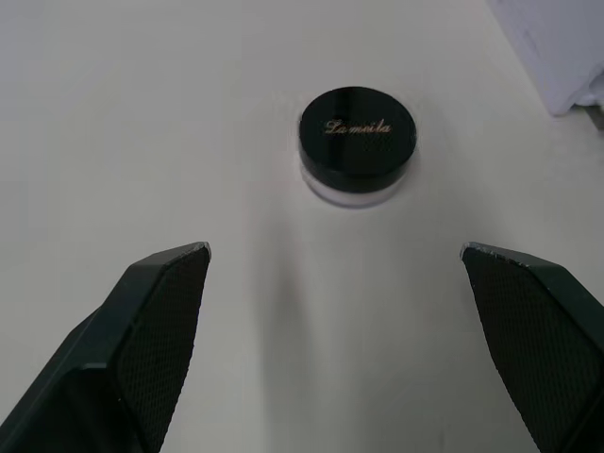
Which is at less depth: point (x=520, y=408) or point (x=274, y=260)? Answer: point (x=520, y=408)
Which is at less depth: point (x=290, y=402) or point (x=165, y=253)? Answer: point (x=165, y=253)
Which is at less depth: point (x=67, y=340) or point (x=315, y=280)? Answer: point (x=67, y=340)
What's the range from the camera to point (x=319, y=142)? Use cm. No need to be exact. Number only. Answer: 16
